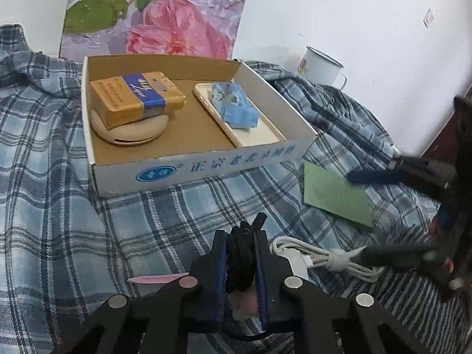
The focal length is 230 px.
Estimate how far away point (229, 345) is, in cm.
11.5
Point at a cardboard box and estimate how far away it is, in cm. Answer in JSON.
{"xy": [148, 163], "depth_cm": 15.0}
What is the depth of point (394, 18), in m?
0.590
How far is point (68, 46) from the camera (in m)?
0.236
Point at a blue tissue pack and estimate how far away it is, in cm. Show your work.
Location: (230, 101)
Endpoints: (220, 115), (246, 96)
Apparent span = √((246 − 220)² + (115 − 96)²) = 32 px
Actual span ≈ 3.7 cm
Distance = focal length × actual span ÷ apparent span = 230 × 3.7 ÷ 32 = 26.6 cm
